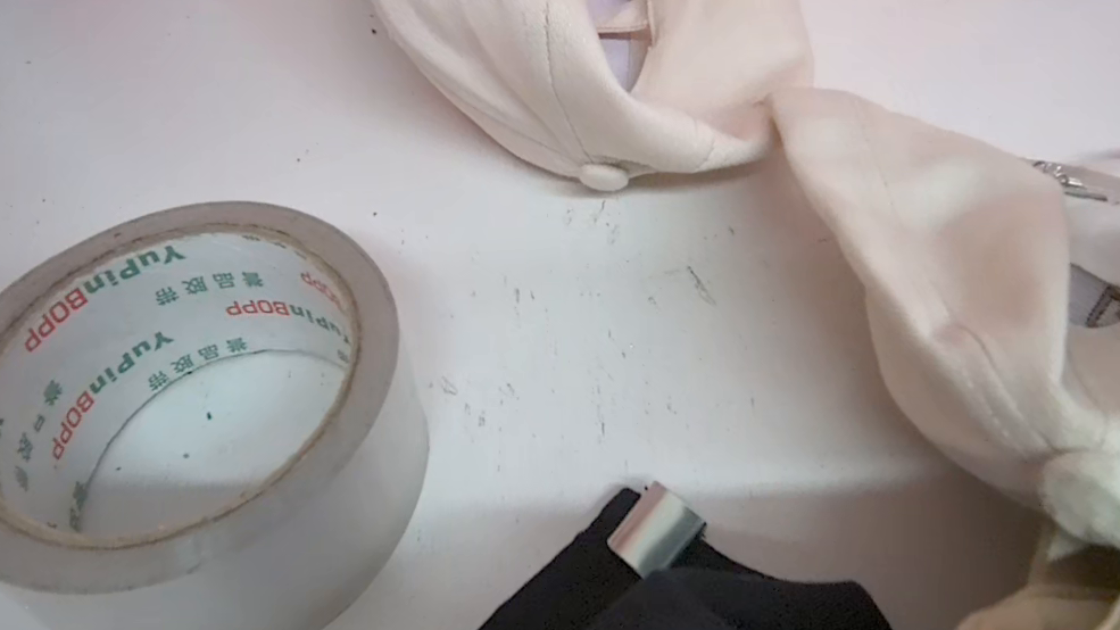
**The tape roll @ (199, 287) is how far from the camera, in cm?**
The range from the camera to the tape roll @ (199, 287) is 19.9 cm.

**Give your best guess for how wide the tape roll @ (199, 287) is. Answer in cm.**
The width of the tape roll @ (199, 287) is 10.5 cm.

